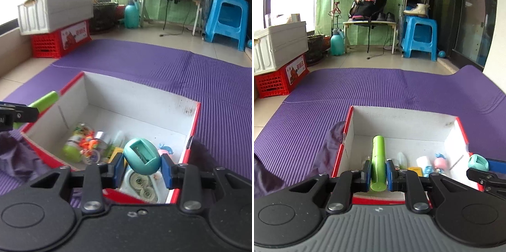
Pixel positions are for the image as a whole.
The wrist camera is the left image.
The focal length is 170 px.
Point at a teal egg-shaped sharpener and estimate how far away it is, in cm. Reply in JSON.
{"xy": [142, 156], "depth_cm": 13.8}
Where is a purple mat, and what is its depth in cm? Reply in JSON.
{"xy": [238, 89], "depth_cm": 60.8}
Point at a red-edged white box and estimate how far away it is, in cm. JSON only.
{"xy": [83, 98], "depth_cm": 41.0}
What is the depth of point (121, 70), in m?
0.657
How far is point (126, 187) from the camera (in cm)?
27.2
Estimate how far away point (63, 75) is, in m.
0.618
